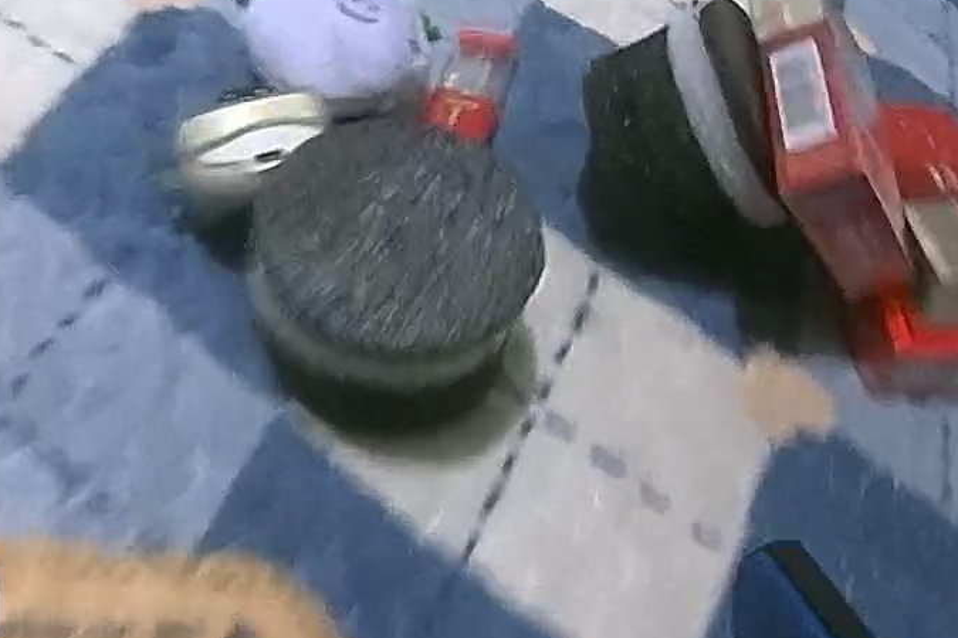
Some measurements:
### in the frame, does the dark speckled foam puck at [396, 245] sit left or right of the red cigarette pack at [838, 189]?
Left

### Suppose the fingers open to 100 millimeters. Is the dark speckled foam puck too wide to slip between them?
No

